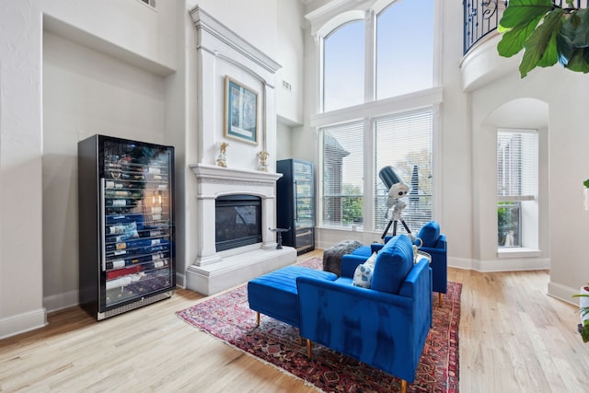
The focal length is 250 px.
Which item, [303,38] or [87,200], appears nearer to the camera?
[87,200]

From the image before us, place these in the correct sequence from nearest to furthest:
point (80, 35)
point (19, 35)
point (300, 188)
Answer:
point (19, 35) < point (80, 35) < point (300, 188)

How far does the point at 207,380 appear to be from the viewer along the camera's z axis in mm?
1644

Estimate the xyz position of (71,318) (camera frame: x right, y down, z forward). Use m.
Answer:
(-2.19, 1.20, 2.46)

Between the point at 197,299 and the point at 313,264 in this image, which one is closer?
the point at 197,299

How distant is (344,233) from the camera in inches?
211

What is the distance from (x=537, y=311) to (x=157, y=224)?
420cm

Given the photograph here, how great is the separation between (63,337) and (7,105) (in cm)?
203

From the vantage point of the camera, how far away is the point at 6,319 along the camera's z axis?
211 centimetres

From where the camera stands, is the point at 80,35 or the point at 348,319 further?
the point at 80,35

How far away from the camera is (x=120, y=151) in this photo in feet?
8.55

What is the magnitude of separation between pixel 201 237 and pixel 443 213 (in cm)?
393

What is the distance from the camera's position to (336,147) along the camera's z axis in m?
5.58

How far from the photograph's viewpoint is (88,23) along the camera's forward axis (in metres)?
2.62

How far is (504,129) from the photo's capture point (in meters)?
4.15

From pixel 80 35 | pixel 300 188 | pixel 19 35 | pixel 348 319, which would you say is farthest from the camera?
pixel 300 188

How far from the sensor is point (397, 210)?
140 inches

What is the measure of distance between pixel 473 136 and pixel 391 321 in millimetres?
3882

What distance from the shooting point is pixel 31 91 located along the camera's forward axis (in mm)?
2254

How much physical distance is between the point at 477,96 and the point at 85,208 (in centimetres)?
556

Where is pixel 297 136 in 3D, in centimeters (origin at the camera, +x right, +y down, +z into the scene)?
(8, -145, 609)

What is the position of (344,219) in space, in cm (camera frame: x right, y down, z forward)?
(109, 50, 543)

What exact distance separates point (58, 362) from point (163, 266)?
1236 millimetres
